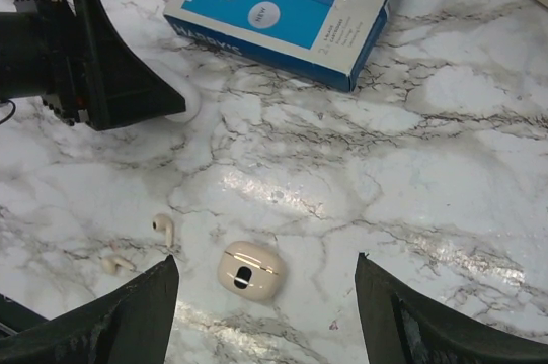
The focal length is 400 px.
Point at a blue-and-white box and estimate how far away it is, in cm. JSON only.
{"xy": [313, 26], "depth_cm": 33.9}
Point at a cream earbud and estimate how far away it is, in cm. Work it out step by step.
Pixel: (110, 262)
Edge pixels: (102, 266), (129, 261)
Apparent size = sqrt((129 - 102)^2 + (266 - 261)^2) = 27 px
Actual size: about 2.7 cm
Depth = focal length * actual size / apparent size = 400 * 2.7 / 27 = 40.0 cm
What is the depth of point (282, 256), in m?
0.347
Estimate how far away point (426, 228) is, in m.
0.327
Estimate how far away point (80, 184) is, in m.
0.398
